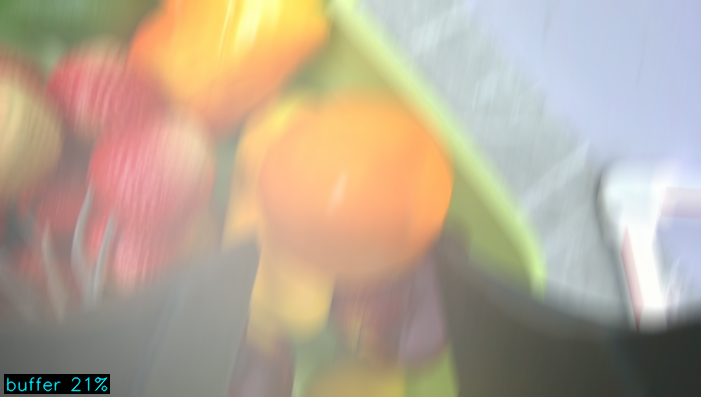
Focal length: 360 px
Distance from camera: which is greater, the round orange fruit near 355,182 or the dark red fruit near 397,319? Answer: That would be the dark red fruit.
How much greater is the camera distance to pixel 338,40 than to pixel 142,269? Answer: That's about 0.034 m.
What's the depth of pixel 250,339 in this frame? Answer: Depth: 0.155 m.
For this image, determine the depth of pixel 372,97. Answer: 0.138 m.
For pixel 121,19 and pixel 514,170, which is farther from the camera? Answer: Pixel 514,170, I'd say.
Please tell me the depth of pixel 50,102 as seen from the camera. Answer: That's 0.112 m.
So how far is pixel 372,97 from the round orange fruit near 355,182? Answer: 0.041 m or so.
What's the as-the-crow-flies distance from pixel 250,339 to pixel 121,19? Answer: Roughly 0.147 m in a straight line.
